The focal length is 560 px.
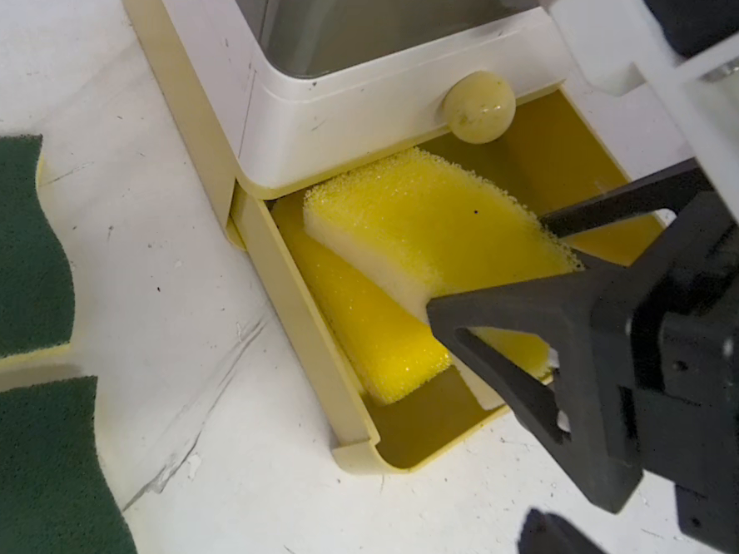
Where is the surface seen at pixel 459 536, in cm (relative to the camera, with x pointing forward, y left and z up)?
(30.4, -4.0, -11.8)

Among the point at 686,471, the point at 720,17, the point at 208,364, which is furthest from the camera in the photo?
the point at 208,364

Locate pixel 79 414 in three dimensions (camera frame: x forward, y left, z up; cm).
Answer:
(24.3, 13.4, -6.0)

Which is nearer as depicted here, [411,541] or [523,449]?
[411,541]

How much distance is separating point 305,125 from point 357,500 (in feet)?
0.584

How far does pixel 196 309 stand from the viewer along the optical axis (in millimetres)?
295

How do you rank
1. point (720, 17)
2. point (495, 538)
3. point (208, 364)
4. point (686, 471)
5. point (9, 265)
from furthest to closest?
1. point (495, 538)
2. point (208, 364)
3. point (9, 265)
4. point (686, 471)
5. point (720, 17)

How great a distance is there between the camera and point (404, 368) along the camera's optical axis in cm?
29.5

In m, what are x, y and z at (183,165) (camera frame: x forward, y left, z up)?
(0.319, 0.112, 0.062)

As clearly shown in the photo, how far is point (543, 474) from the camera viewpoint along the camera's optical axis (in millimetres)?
329

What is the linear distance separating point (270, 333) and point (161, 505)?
0.312 feet

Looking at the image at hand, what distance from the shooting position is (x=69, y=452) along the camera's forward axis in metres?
0.236

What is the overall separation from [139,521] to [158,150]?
0.189 m

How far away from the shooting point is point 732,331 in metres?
0.144

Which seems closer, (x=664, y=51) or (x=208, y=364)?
(x=664, y=51)

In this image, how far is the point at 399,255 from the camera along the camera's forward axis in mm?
246

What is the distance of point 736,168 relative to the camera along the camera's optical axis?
0.499 ft

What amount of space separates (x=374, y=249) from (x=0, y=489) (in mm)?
188

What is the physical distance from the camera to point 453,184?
266 mm

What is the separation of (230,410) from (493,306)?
153 millimetres

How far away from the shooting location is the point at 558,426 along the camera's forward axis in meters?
0.198

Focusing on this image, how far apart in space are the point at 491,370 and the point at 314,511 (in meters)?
0.125

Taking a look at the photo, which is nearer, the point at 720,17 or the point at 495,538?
the point at 720,17
